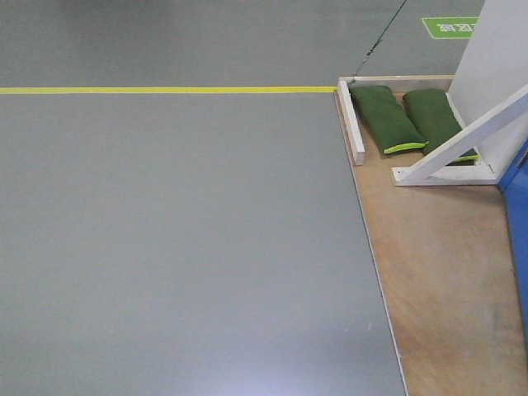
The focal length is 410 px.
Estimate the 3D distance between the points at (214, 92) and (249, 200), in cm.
73.9
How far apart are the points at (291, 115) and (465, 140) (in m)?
0.81
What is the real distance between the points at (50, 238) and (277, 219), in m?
0.88
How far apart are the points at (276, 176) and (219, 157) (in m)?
0.28
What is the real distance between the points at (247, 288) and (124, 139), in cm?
101.2
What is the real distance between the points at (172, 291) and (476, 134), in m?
1.21
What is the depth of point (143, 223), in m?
1.58
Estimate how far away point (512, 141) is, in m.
1.51
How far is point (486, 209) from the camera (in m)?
1.59
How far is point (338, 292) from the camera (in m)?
1.40
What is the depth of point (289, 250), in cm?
150.6
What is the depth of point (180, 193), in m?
1.68
